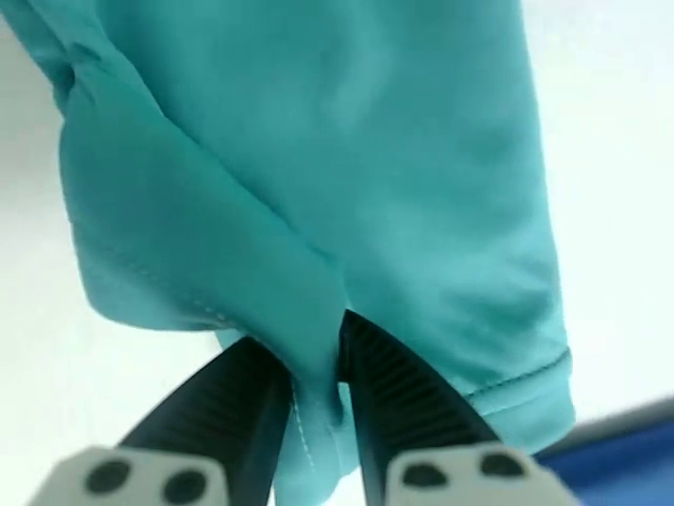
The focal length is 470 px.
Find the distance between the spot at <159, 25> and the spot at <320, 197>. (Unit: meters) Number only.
0.061
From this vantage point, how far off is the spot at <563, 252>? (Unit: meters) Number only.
0.171
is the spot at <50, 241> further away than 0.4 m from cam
nope
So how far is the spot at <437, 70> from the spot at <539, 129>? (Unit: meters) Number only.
0.038
